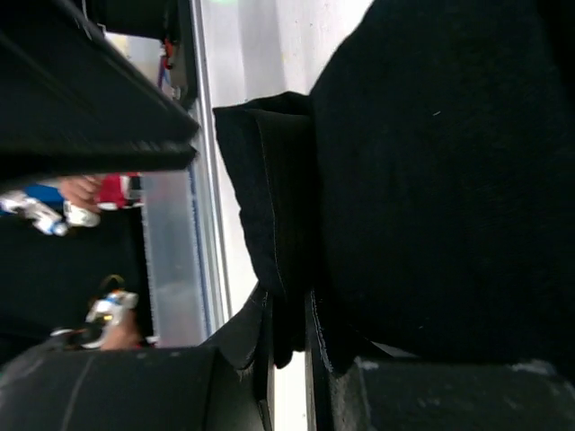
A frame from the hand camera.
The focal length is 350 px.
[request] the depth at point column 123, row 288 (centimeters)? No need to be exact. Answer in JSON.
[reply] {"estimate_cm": 83}
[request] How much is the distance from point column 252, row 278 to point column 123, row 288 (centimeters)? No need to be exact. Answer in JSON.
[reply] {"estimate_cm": 71}
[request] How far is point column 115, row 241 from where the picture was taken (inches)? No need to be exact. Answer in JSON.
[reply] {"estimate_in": 34}
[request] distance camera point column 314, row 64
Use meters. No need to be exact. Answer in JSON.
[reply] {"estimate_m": 0.15}
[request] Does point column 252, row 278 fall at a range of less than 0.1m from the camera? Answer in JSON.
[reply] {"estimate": false}
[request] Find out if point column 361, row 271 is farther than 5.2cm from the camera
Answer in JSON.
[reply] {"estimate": true}
